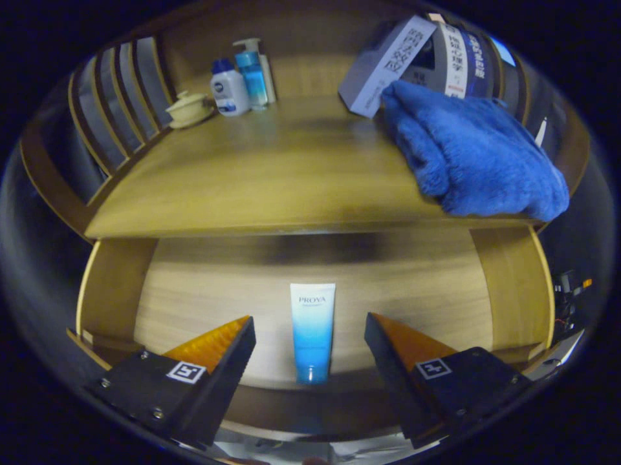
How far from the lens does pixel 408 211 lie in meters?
0.144

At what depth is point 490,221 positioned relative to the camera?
0.132 metres

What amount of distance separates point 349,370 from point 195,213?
22.5 centimetres

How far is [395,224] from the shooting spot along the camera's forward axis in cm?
14.2

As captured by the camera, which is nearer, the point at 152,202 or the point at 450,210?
the point at 450,210

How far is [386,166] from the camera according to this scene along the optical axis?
0.176m

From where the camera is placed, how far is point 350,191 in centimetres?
16.0

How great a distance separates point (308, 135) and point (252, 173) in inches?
3.49

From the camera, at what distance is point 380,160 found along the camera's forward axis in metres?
0.182

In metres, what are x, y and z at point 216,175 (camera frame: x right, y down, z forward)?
(-0.093, -0.065, 0.189)

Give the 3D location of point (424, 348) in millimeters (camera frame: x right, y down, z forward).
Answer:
(59, 68, 81)

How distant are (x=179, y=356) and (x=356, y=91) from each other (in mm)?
347

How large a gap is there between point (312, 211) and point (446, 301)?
7.66 inches

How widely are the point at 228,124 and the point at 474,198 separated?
13.17 inches

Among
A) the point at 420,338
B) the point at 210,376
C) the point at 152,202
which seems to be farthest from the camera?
the point at 152,202

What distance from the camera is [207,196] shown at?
17.2 cm

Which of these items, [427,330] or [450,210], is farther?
[427,330]

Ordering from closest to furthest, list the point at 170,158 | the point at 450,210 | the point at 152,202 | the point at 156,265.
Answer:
the point at 450,210 → the point at 152,202 → the point at 170,158 → the point at 156,265

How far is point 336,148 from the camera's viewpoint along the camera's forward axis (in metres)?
0.198

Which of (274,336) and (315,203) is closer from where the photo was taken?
(315,203)

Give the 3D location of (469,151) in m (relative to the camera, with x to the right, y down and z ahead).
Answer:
(0.105, -0.064, 0.101)

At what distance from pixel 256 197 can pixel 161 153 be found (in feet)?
0.774

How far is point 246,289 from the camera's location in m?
0.233
